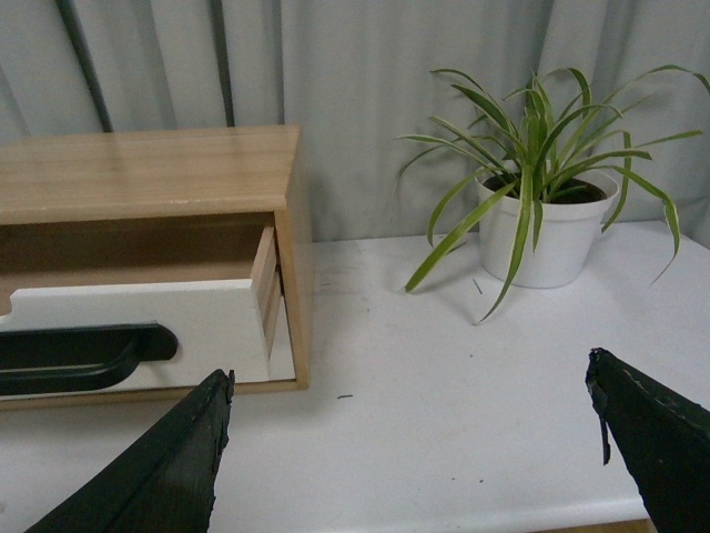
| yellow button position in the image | No yellow button in this image. |
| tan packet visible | False. |
